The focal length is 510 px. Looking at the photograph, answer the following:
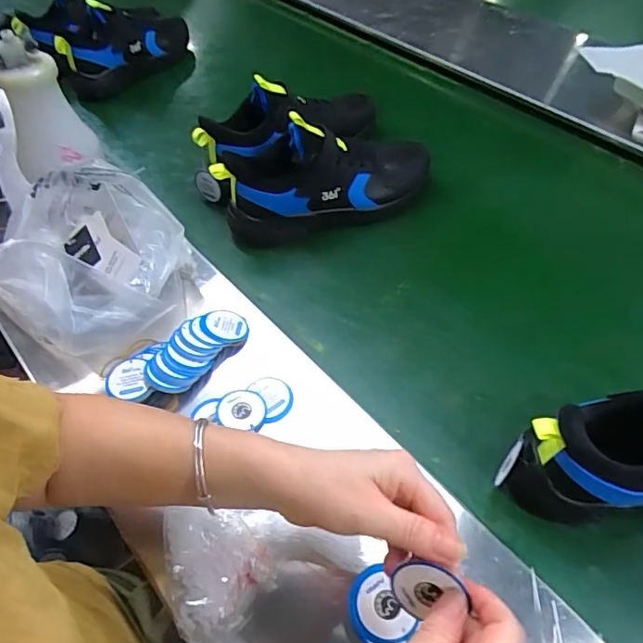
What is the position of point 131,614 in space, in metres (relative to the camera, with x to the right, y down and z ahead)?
(-0.171, 0.263, 0.459)

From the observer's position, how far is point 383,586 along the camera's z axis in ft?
1.287

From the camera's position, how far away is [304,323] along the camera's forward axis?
592 mm

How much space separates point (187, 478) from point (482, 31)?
0.972 m

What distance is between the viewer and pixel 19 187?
71.1 cm

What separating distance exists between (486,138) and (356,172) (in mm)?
312

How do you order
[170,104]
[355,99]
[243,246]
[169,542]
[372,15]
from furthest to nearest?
[372,15] > [170,104] > [355,99] > [243,246] > [169,542]

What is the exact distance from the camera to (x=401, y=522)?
0.298 metres

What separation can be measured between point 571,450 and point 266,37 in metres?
1.123

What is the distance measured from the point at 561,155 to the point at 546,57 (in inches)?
12.59

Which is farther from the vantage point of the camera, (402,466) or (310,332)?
(310,332)

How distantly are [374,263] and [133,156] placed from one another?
43.1 centimetres

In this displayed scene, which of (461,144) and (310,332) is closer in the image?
(310,332)

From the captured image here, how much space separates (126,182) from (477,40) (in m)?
0.761

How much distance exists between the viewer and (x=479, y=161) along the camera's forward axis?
838 mm

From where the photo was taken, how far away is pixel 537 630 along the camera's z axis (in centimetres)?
39.1

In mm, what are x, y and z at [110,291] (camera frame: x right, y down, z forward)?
(-219, -31, 531)

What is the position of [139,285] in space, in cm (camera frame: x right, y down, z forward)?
(-18.8, -3.7, 52.9)

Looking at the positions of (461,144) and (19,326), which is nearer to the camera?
(19,326)

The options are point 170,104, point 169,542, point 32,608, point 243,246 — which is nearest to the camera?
point 32,608

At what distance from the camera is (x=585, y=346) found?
588 millimetres

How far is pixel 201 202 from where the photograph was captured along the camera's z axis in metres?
0.740

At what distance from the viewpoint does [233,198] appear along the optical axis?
0.654m
